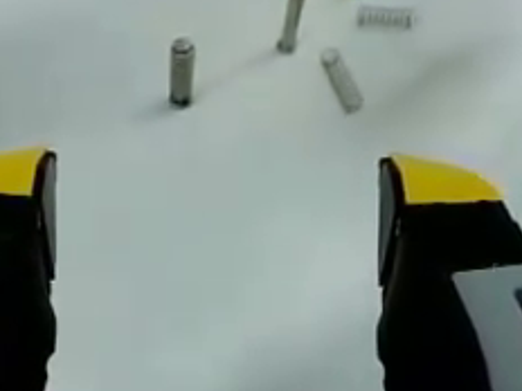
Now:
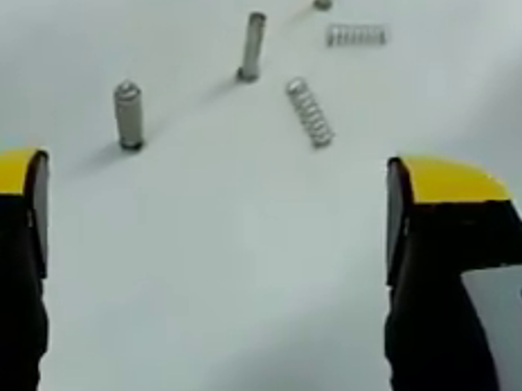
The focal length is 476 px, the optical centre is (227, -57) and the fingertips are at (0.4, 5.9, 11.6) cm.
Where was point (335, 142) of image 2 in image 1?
[364, 111]
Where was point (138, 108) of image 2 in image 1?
[189, 66]
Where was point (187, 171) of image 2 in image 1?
[231, 131]
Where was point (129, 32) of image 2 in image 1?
[175, 8]
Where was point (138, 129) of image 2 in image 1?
[188, 86]
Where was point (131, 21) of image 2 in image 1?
out of view
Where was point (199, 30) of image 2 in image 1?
[241, 4]
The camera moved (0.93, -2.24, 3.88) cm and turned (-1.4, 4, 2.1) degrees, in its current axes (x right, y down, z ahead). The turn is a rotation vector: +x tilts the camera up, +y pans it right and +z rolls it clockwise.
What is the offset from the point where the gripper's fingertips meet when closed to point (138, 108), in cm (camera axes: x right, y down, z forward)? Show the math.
Same point in image 1: (189, 66)
Lens distortion: too large to triangulate
Estimated depth ≈ 25.3 cm
Right of the camera ≈ -5.0 cm
Down from the camera ≈ 9.3 cm
From the fingertips = (right, down, depth) - fingertips = (-5.0, 9.3, 25.3) - (0.4, 5.9, 11.6) = (-5.4, 3.4, 13.7) cm
Between the fingers? no
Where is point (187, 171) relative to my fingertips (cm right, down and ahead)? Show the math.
Same point in image 1: (231, 131)
Lens distortion: too large to triangulate
Estimated depth ≈ 26.4 cm
Right of the camera ≈ -2.4 cm
Down from the camera ≈ 13.9 cm
From the fingertips = (right, down, depth) - fingertips = (-2.4, 13.9, 26.4) - (0.4, 5.9, 11.6) = (-2.8, 8.0, 14.8) cm
Between the fingers? no
